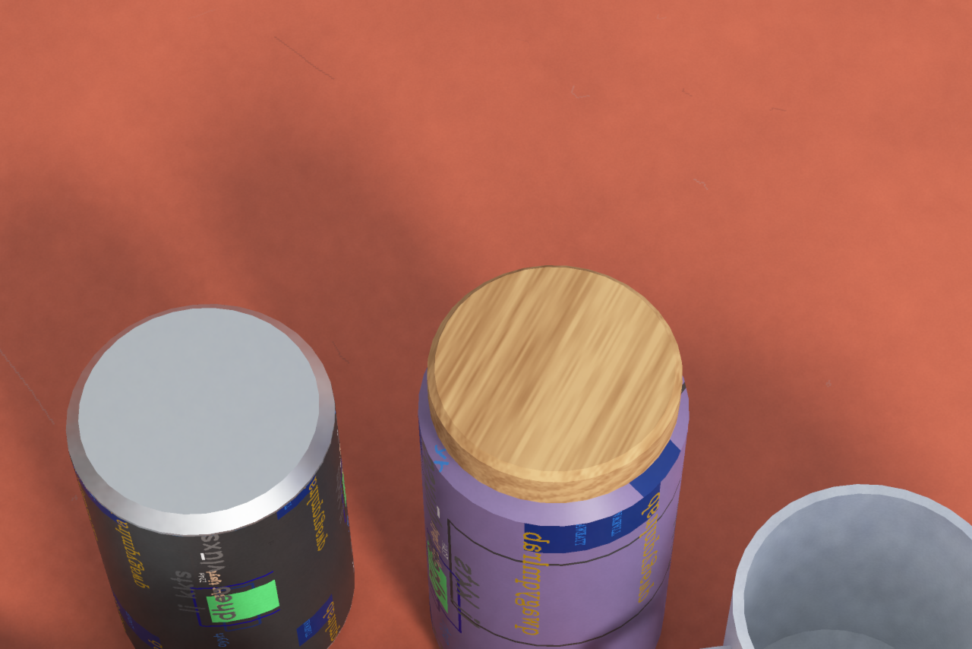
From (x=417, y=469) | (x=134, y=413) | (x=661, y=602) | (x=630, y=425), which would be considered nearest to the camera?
(x=630, y=425)

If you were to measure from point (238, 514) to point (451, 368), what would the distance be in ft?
0.23

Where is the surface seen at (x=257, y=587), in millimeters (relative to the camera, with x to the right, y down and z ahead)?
(-64, 74, 659)

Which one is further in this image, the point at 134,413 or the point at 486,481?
the point at 134,413

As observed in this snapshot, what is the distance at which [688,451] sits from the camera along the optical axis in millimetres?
762

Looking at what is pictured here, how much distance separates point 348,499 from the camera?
29.64 inches

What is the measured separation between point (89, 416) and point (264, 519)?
0.06 meters

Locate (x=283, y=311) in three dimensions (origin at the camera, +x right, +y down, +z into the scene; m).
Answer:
(-0.068, -0.004, 0.793)

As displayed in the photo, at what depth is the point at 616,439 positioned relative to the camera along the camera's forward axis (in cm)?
59.7

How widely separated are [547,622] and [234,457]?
0.10 m

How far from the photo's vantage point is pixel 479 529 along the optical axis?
0.62 m

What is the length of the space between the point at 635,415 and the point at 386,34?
0.30m

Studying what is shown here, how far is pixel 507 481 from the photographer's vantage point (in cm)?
59.7

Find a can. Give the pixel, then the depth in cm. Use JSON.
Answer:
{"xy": [215, 482], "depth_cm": 63.1}

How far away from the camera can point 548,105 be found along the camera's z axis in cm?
84.0

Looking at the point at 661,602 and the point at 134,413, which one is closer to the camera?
the point at 134,413

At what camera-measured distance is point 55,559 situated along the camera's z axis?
0.74 metres

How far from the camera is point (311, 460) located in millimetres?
637
